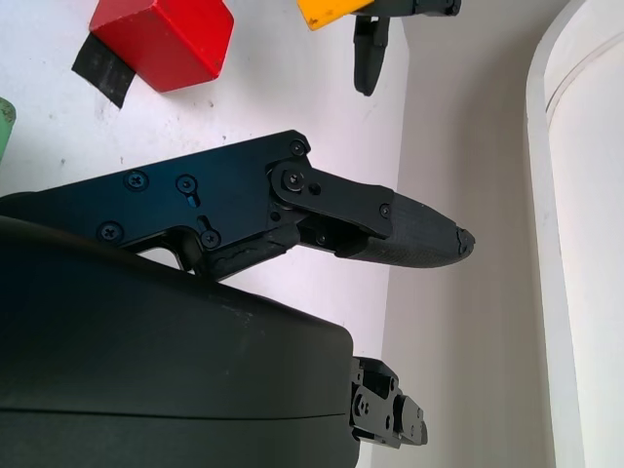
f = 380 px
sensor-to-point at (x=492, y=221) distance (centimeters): 73.7
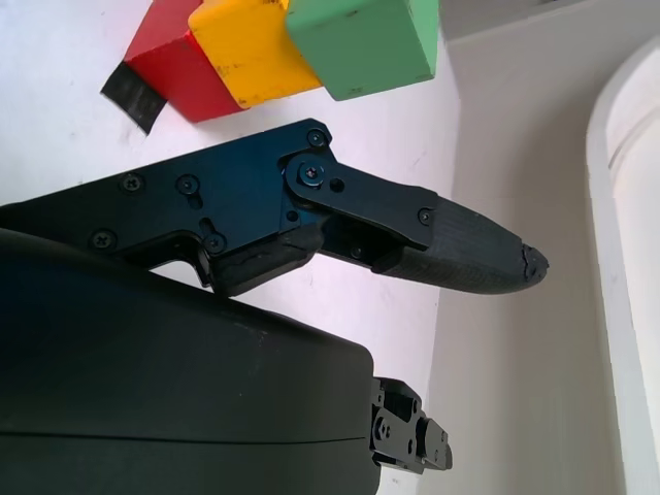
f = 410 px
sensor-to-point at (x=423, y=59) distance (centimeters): 17.1
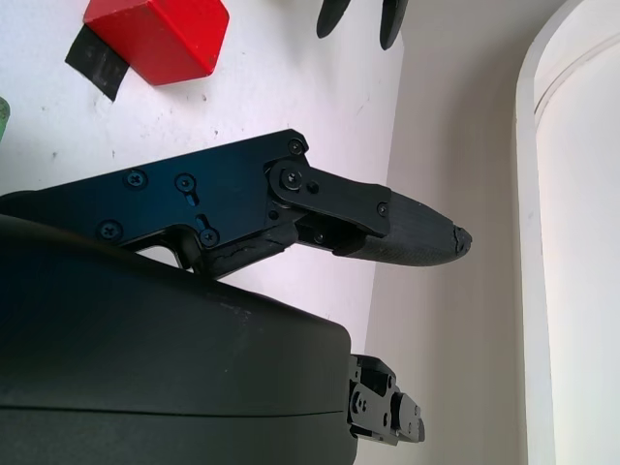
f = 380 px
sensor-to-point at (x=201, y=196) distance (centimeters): 8.1
